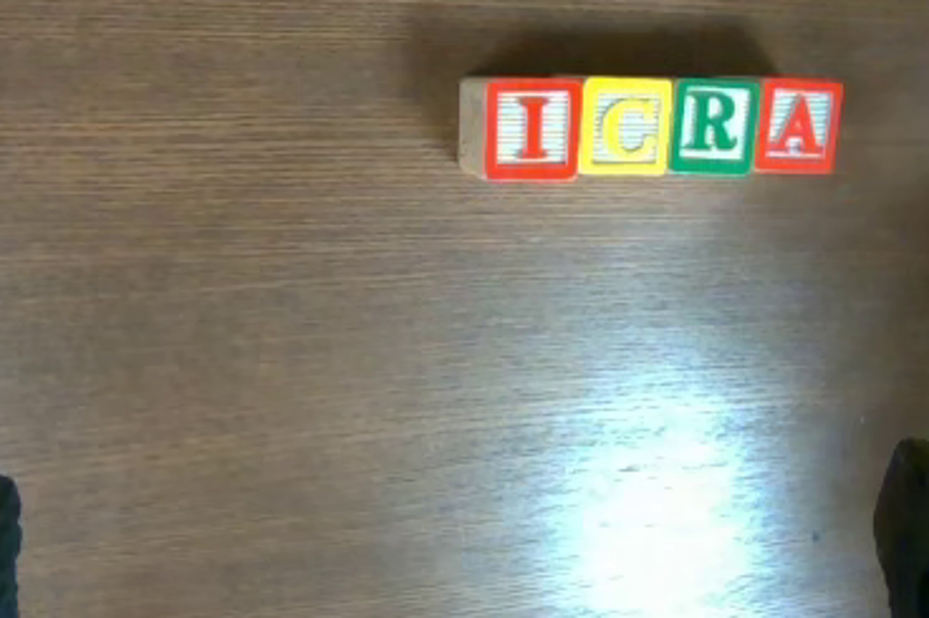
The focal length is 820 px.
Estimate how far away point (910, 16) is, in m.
0.302
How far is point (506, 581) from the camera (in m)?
0.309
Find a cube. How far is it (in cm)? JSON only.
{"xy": [518, 112], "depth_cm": 24.4}
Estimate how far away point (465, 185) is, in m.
0.277
